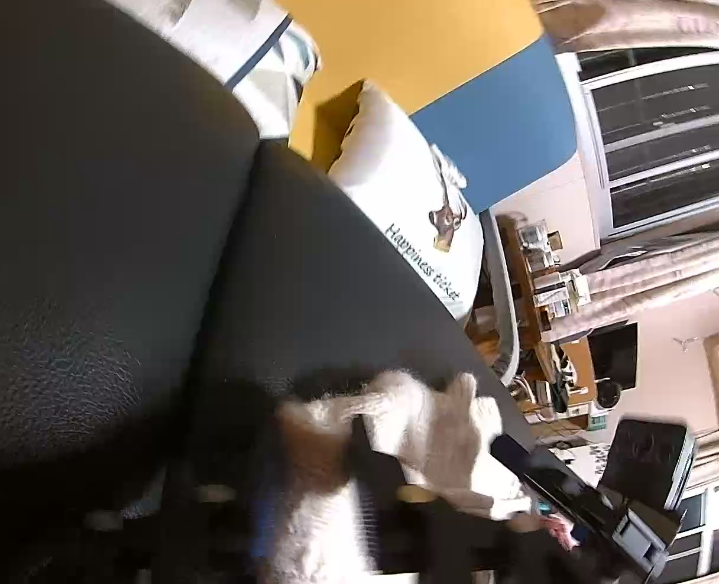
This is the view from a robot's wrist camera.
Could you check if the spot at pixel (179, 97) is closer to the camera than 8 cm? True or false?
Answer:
false
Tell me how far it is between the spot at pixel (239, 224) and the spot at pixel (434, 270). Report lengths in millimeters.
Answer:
591
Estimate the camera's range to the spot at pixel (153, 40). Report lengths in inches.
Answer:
5.5
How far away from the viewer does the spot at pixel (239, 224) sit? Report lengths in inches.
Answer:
6.3
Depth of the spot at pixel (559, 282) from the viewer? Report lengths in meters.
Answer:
1.241
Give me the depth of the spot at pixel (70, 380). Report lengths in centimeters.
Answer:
8.0
